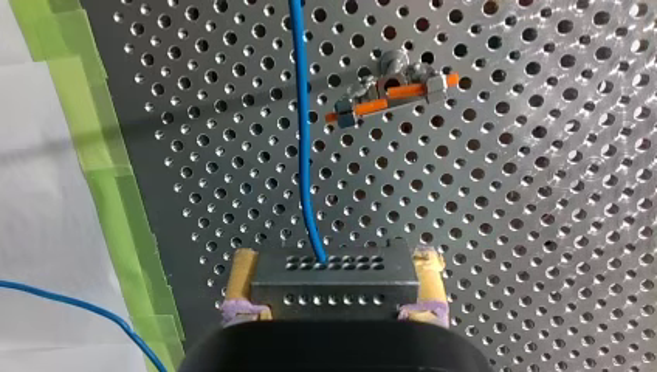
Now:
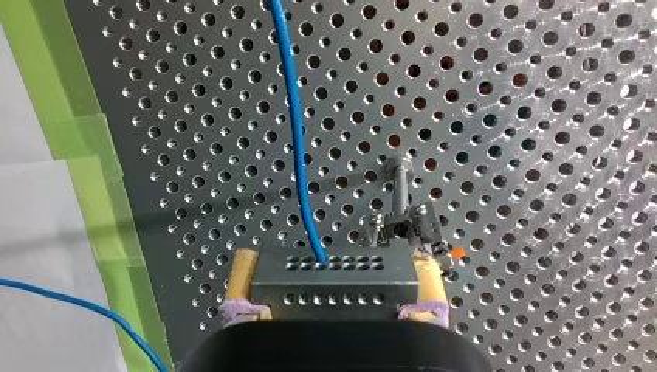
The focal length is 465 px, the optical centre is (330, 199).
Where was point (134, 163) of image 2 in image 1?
[117, 64]
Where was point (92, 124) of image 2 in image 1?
[72, 22]
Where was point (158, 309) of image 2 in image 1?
[149, 220]
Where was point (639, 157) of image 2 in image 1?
[644, 47]
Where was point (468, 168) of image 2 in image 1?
[467, 61]
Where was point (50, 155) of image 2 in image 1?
[30, 57]
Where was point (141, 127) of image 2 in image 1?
[124, 24]
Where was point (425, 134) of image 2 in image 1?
[422, 27]
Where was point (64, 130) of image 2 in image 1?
[43, 30]
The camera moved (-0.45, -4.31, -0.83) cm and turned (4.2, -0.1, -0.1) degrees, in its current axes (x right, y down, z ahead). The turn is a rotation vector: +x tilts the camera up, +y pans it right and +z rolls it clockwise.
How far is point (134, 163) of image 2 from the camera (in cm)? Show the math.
Same point in image 1: (117, 64)
Lens distortion: small
Corrected for the turn = (117, 64) rotated by (-4.2, 0.1, 0.1) degrees = (122, 100)
Shift in y = 100 - 163 = -63 px
Pixels from centre = 100 - 199 = -99 px
Depth = (focal length * move down - pixels from centre * move ahead) / shift = (465 * (-4.31) - (-99) * (-0.83)) / (-63) = (-2004.15 - 82.17) / (-63) = -2086.32 / (-63) = 33.1 cm
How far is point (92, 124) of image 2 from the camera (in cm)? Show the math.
Same point in image 1: (72, 22)
Lens distortion: small
Corrected for the turn = (72, 22) rotated by (-4.2, 0.1, 0.1) degrees = (80, 60)
Shift in y = 60 - 124 = -64 px
Pixels from centre = 60 - 199 = -139 px
Depth = (focal length * move down - pixels from centre * move ahead) / shift = (465 * (-4.31) - (-139) * (-0.83)) / (-64) = (-2004.15 - 115.37) / (-64) = -2119.52 / (-64) = 33.1 cm
